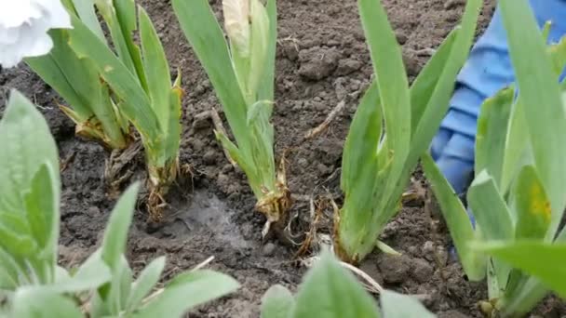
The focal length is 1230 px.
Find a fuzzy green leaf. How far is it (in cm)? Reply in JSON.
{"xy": [119, 227], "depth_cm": 82.4}
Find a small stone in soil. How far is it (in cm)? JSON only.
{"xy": [317, 63], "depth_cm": 130.6}
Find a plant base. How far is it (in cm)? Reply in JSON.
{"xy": [159, 189], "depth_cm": 118.0}
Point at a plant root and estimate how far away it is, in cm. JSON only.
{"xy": [277, 207], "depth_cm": 112.2}
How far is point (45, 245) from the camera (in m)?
0.843
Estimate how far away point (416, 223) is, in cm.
115.3
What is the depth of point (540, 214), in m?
0.908
